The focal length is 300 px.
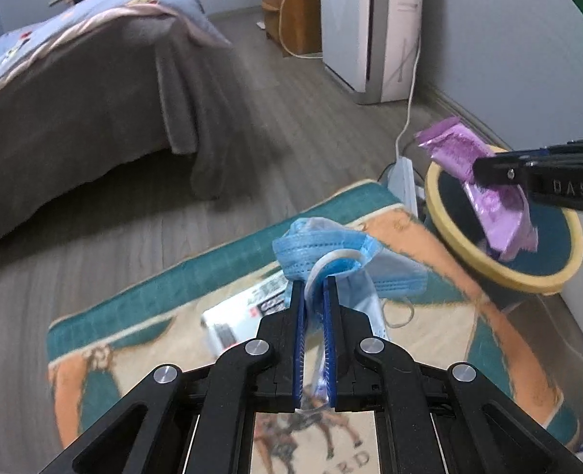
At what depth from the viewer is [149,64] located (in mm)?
484

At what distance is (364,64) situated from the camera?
0.847m

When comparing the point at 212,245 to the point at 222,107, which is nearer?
the point at 212,245

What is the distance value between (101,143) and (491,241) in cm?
74.7

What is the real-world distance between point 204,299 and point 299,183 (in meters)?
0.496

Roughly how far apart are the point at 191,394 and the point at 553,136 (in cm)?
85.7

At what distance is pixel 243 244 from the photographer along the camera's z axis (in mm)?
339

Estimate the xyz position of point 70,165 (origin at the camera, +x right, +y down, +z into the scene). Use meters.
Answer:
(-0.567, -0.166, 0.584)

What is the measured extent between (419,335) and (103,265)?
0.703 m

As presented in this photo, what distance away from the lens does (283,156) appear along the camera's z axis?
2.677 feet

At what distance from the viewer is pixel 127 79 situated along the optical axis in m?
0.495

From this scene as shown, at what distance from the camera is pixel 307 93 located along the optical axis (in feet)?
3.449

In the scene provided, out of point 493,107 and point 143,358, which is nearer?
point 143,358

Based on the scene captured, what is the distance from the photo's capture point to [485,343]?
0.238m

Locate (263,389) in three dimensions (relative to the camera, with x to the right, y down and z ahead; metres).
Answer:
(-0.008, 0.039, 0.070)

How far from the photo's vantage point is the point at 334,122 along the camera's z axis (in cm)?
90.8

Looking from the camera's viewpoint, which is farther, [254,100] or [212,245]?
[254,100]

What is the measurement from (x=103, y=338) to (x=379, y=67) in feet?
3.405

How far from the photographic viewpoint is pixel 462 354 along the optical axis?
0.239 metres

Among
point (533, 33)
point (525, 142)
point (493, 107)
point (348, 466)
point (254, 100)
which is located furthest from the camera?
point (254, 100)

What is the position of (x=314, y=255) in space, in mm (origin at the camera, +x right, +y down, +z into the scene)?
(9, 8, 121)

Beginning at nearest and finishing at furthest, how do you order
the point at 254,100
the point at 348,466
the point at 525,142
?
1. the point at 348,466
2. the point at 525,142
3. the point at 254,100

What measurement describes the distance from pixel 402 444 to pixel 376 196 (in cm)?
35.1
